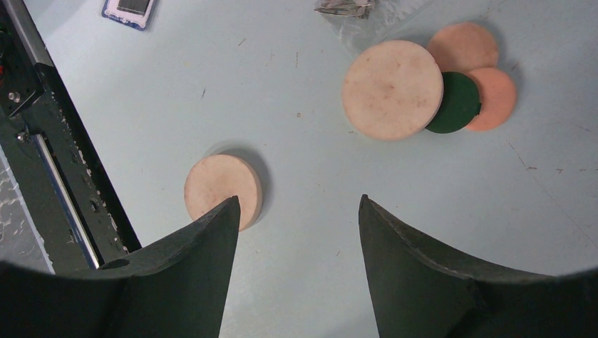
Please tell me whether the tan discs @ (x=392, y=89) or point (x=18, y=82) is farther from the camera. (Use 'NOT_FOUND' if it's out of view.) point (x=18, y=82)
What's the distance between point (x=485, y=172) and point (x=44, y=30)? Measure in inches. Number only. 22.3
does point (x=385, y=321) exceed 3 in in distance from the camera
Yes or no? yes
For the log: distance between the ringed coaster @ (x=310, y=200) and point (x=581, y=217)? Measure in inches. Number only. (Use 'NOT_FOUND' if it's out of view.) NOT_FOUND
